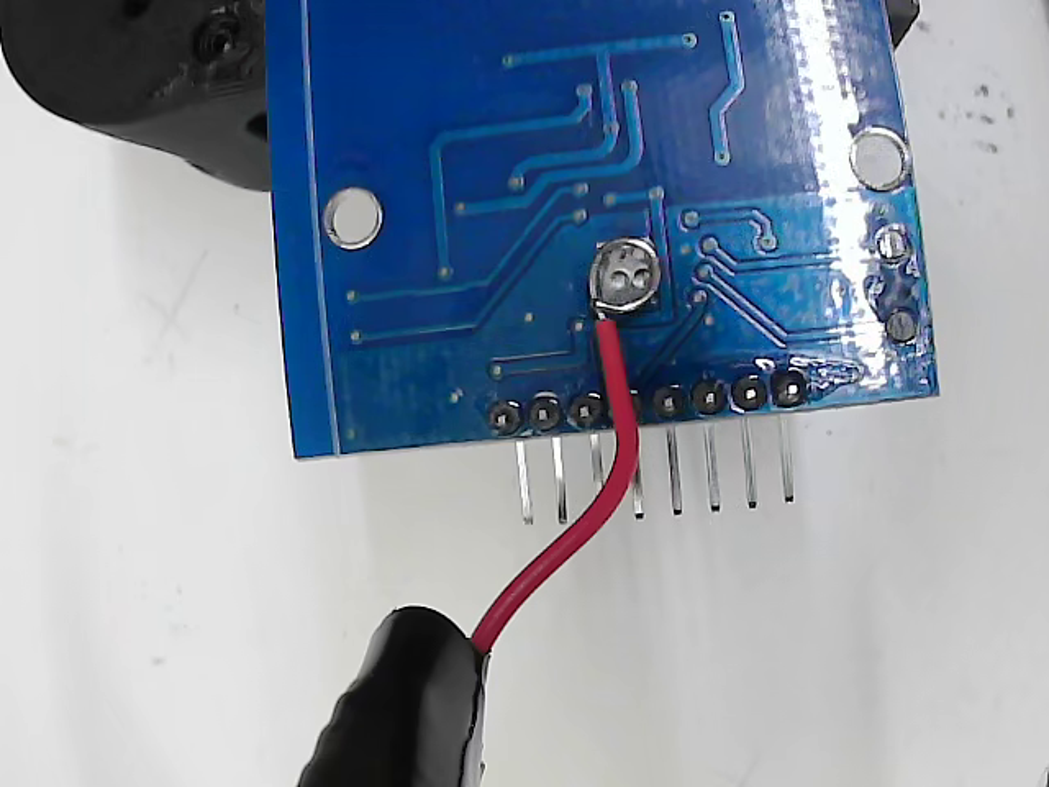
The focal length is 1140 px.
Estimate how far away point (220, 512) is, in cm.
23.7
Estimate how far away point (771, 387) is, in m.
0.144
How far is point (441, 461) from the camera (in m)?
0.231
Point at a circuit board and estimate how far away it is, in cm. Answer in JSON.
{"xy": [512, 138], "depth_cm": 14.5}
